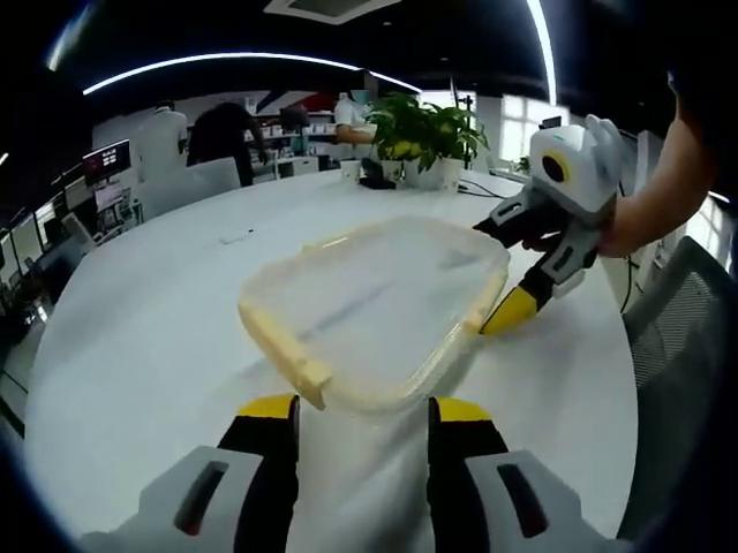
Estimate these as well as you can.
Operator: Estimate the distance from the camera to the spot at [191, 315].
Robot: roughly 20.6 centimeters
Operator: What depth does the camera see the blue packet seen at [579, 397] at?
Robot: blue packet not found
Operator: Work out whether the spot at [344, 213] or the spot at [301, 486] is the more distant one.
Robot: the spot at [344, 213]
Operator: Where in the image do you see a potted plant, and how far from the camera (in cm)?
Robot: [427, 133], 60.0 centimeters
